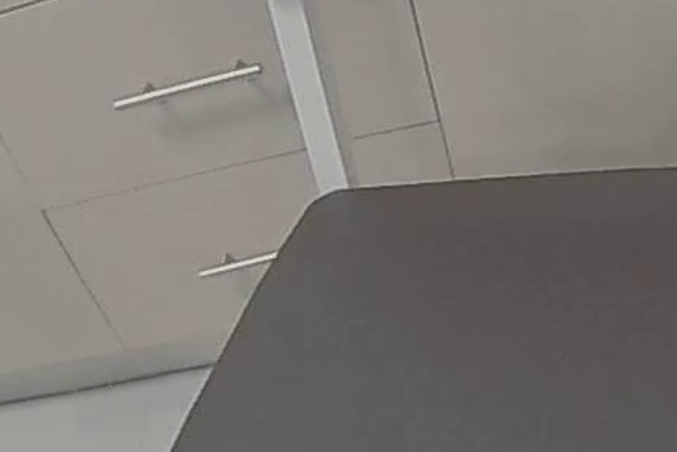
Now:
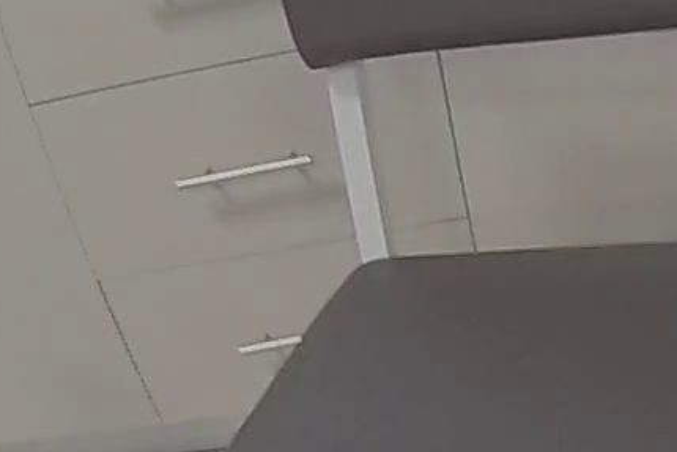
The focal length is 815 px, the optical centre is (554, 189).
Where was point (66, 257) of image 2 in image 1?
[8, 188]
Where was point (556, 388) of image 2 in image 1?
[545, 358]
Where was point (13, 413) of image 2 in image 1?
out of view
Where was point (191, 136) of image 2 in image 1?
[128, 49]
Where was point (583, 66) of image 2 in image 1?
out of view
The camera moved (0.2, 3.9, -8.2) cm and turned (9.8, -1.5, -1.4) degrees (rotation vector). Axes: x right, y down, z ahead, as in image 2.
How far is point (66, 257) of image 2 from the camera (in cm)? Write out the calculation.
Same point in image 1: (8, 188)
Lens distortion: too large to triangulate
Estimated depth ~ 86.3 cm
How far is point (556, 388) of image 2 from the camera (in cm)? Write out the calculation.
Same point in image 1: (545, 358)
Lens distortion: small
Without the rotation = (545, 358) rotated by (-9.8, 1.5, 1.4) degrees = (560, 510)
Parallax in y = 510 - 388 = 122 px
Pixels from centre = 510 - 189 = 321 px
Depth = (focal length * move down - pixels from centre * move ahead) / parallax = (815 * 3.9 - 321 * (-8.2)) / 122 = (3178.5 - (-2632.2)) / 122 = 5810.7 / 122 = 47.6 cm
